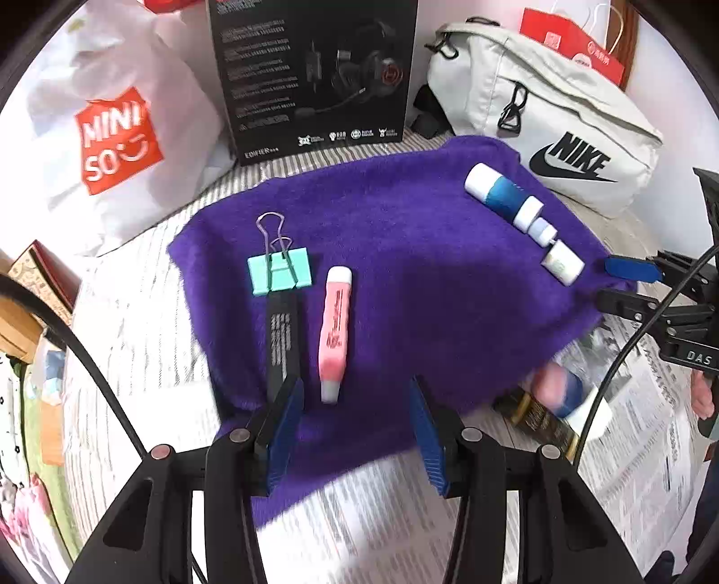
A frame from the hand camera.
<question>How far away does the spot at <468, 249> sit from the point where this was shot in centimeters? Tell me briefly.</question>
<answer>Looks like 20.8 centimetres.</answer>
<question>So how far away from us is the black bar at pixel <283, 336> in this picture in centimeters? Tell me briefly.</question>
<answer>It's roughly 15.9 centimetres from the lens.</answer>
<question>Measure how much further back the purple fleece towel at pixel <404, 269> is relative to the pink plastic flashlight pen at pixel <335, 325>. [centimeters] Tell me briefly.</question>
<answer>by 3.4 centimetres</answer>
<question>Where along the depth axis is the spot at <223, 121>, counting from the camera in centimeters? Tell me briefly.</question>
<answer>22.8 centimetres from the camera.</answer>
<question>Camera distance of the spot at <295, 330> in centimeters? Tell me briefly.</question>
<answer>Somewhere near 16.2 centimetres.</answer>
<question>distance from camera to the spot at <293, 502> in centimeters? Tell me briefly.</question>
<answer>Roughly 12.4 centimetres from the viewpoint.</answer>
<question>From where this photo was taken, how far away is the spot at <485, 378> in centimeters? Tell me briefly.</question>
<answer>The camera is 15.5 centimetres from the spot at <485, 378>.</answer>
<question>Is the spot at <154, 387> or the spot at <578, 222> the nearer one? Tell me briefly.</question>
<answer>The spot at <154, 387> sits closer.</answer>
